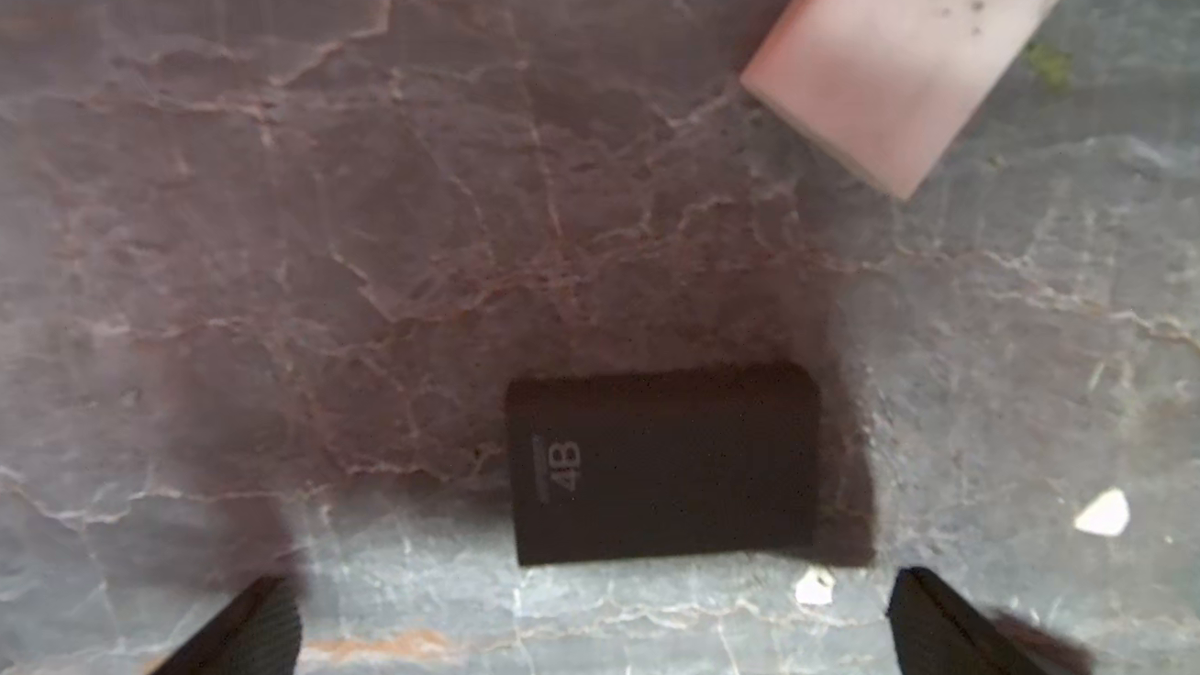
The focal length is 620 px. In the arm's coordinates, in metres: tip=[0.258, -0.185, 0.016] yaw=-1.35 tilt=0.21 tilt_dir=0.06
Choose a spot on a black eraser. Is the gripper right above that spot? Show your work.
Black eraser: pixel (661, 467)
Going straight down, the gripper lands at: (592, 567)
Gap right in the picture: about 0.009 m
Gap up in the picture: about 0.024 m
Picture right, in the arm's axes = (cos(yaw), sin(yaw)) = (cos(-1.35), sin(-1.35)) = (0.219, -0.976)
Picture up, in the arm's axes = (-sin(yaw), cos(yaw)) = (0.976, 0.219)
Move = gap right * picture right + gap up * picture up = 0.009 * (0.219, -0.976) + 0.024 * (0.976, 0.219) = (0.025, -0.004) m
New position = tip + move = (0.258, -0.185) + (0.025, -0.004) = (0.283, -0.189) m
Distance to move = sqrt(0.025^2 + (-0.004)^2) = 0.025 m
Lined up (within 0.02 m)? 0.025 >= 0.02, so no
